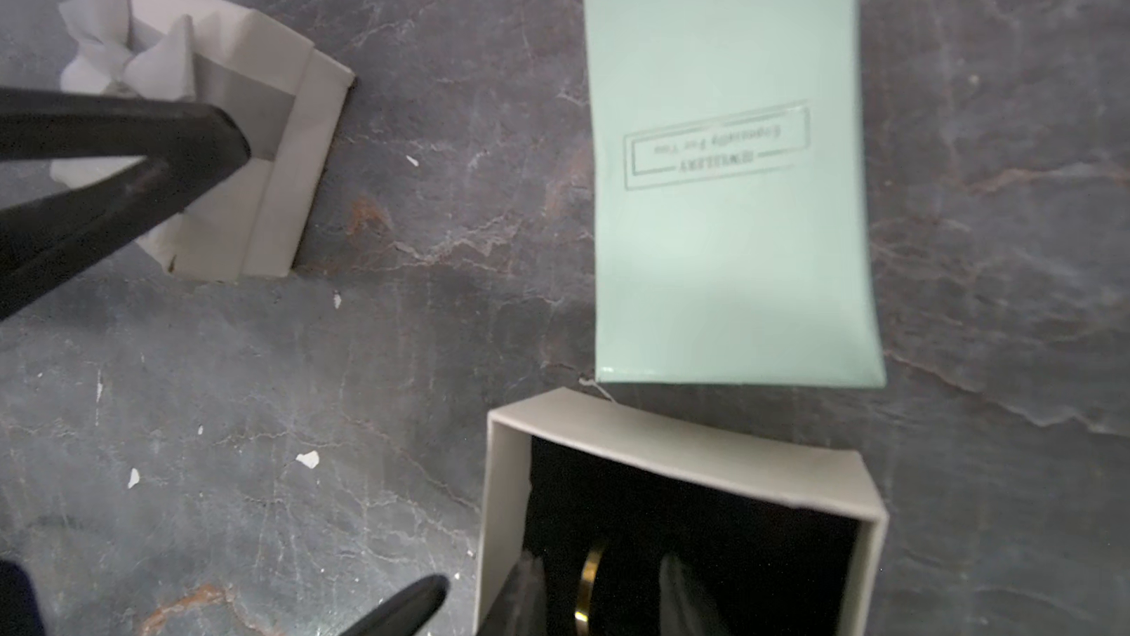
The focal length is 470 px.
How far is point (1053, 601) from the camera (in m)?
0.09
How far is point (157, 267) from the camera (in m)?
0.20
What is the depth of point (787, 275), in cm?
7.9
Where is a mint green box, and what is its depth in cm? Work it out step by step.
Location: (721, 7)
Opposite edges: (595, 149), (861, 139)
Apparent span = √((861 - 595)² + (149 - 139)²) = 266 px
Physical span ≈ 4.6 cm
Distance from the camera = focal length · physical span / apparent span = 470 · 4.6 / 266 = 8.1 cm
